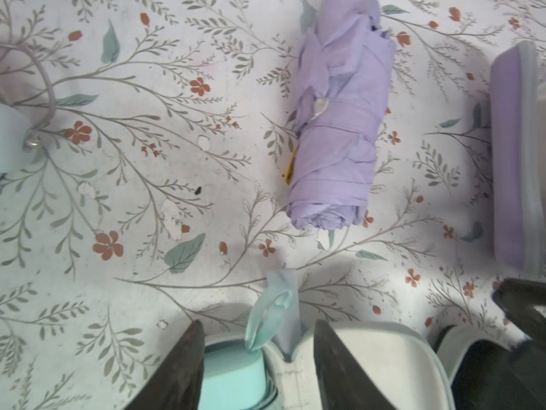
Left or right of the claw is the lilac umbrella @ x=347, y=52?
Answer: right
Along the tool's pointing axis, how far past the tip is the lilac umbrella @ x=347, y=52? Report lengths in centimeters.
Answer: 10.7 centimetres
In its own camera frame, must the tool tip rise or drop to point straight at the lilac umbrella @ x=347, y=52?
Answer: up
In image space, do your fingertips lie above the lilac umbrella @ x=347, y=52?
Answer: no
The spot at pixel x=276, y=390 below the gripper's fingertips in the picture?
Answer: yes
